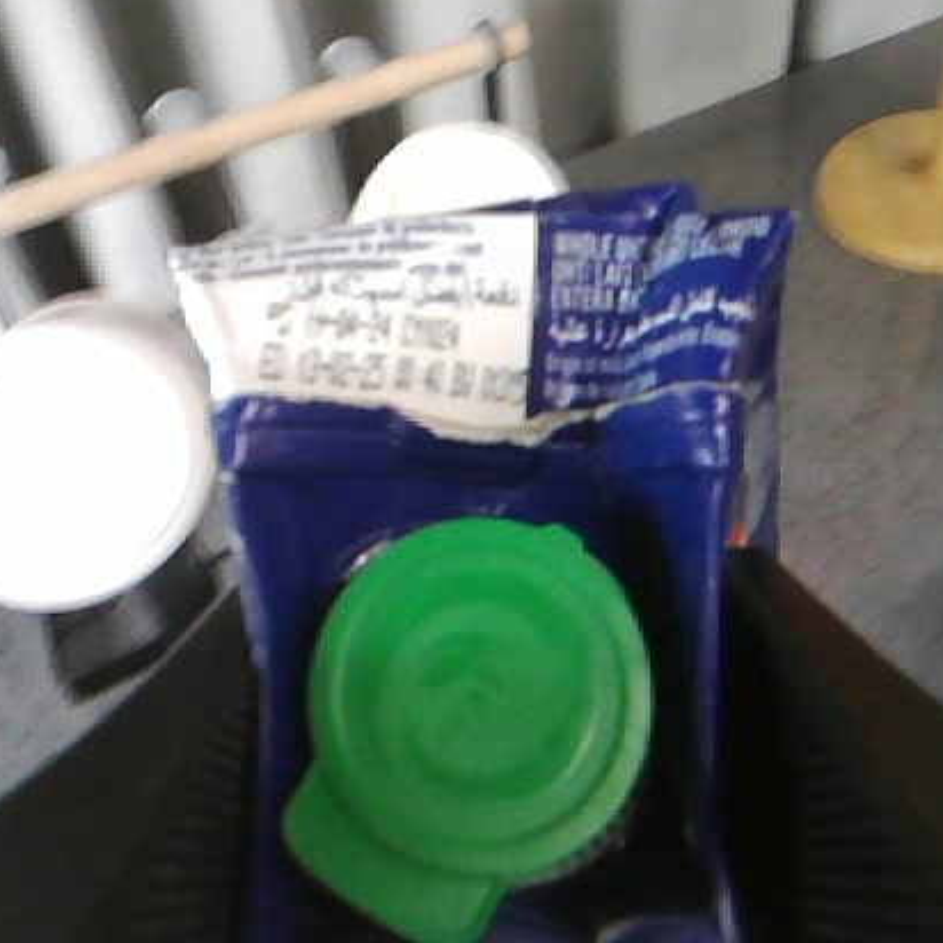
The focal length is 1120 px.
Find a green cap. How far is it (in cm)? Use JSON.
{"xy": [479, 674], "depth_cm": 8.9}
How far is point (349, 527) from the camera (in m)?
0.098
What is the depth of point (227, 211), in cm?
59.9
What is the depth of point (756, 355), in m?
0.099
